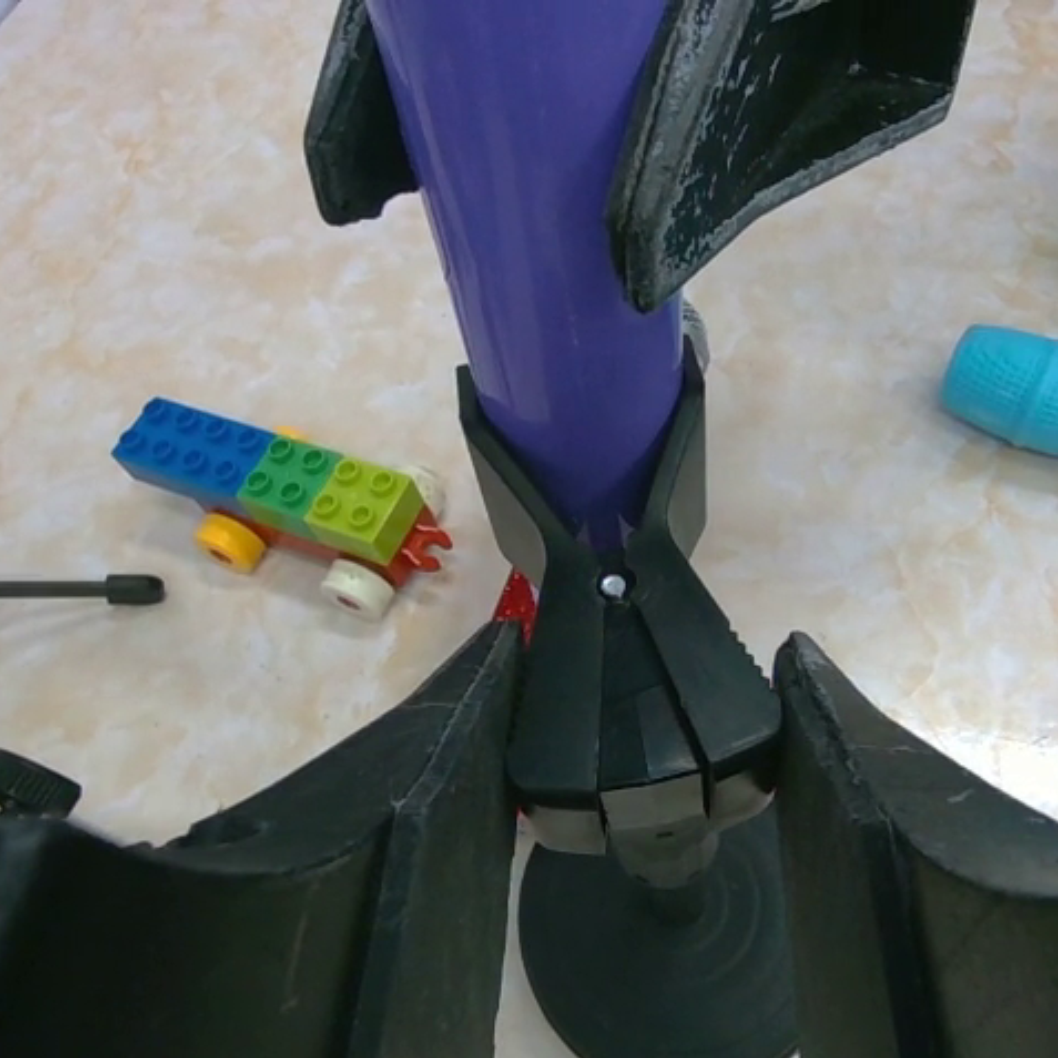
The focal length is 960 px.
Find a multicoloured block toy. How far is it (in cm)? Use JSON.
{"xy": [298, 497], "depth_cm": 36.6}
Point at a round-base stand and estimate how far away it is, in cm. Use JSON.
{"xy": [657, 965], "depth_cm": 30.6}
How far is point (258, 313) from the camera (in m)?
0.49
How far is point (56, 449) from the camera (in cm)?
45.6
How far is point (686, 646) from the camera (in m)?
0.13
